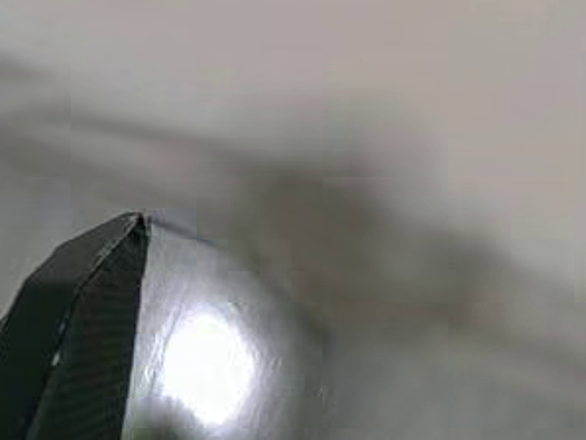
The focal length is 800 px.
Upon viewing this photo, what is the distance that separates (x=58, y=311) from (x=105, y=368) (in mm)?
12

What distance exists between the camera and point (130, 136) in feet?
0.80

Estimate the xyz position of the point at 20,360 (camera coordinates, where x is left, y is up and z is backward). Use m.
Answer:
(0.026, -0.013, -0.080)

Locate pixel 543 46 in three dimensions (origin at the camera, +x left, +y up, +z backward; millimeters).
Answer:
(-82, 57, -253)

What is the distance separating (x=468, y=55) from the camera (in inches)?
9.91

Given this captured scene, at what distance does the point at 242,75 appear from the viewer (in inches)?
9.72

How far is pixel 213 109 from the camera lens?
0.24m

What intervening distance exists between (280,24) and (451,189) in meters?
0.07

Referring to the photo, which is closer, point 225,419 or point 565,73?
point 565,73

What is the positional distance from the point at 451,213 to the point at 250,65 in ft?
0.25

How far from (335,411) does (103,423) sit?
61.9cm

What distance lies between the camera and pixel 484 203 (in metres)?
0.24

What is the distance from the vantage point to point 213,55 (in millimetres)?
248

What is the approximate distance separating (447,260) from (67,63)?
13.1cm

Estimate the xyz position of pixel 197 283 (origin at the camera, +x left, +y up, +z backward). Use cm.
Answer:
(8.6, -5.6, -73.8)

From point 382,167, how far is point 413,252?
0.090 ft

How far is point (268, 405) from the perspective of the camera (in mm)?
715

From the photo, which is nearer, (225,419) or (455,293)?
(455,293)

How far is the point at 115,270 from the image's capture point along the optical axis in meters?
0.10

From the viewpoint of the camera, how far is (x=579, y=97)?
0.820 feet
